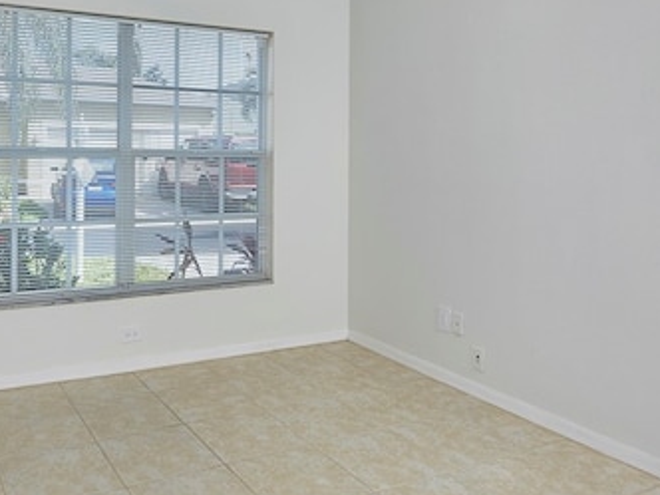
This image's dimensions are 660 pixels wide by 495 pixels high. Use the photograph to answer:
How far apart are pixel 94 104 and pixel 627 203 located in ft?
8.82

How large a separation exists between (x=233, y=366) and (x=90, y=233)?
3.75ft

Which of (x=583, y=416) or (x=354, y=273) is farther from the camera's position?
(x=354, y=273)

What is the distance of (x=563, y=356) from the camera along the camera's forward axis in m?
3.19

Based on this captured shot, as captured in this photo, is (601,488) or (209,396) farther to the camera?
(209,396)

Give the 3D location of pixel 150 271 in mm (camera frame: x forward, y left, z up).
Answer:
(3818, 1081, -141)

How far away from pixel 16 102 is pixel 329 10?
2.08 meters

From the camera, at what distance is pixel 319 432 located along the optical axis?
9.89ft

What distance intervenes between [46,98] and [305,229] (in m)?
1.80

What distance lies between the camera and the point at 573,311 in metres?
3.14

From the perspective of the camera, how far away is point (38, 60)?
3.33 m

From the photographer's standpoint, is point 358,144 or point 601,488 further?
point 358,144

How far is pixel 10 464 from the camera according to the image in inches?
99.0

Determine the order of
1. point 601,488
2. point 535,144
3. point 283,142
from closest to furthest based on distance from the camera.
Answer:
point 601,488 < point 535,144 < point 283,142

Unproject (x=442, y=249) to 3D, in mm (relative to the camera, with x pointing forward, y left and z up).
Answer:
(3790, -609, -6)

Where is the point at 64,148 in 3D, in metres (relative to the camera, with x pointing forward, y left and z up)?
(3.45, 1.47, 0.55)

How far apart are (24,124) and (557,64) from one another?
8.78ft

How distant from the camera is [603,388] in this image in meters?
3.04

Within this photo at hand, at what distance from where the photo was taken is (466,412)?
338cm

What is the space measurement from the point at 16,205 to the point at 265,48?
6.01ft

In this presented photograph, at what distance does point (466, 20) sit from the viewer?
11.7 ft

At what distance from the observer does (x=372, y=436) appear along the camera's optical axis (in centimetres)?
301

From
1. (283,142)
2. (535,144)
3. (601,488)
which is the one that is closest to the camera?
(601,488)
